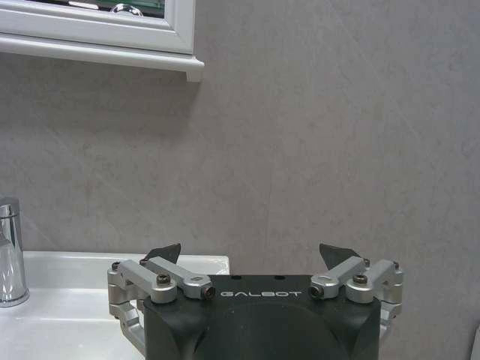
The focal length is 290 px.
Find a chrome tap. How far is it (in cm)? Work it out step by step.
Position in the image: (13, 292)
Edge pixels: (14, 198), (14, 305)
Size in the image = 305 - 198 = 107 px
Physical size: about 19.5 cm
Depth = focal length * physical size / size in the image = 290 * 19.5 / 107 = 52.9 cm
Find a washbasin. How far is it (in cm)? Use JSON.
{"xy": [64, 322], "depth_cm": 49.8}
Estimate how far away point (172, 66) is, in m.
0.478
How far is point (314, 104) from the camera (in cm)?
62.1
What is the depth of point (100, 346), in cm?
46.4
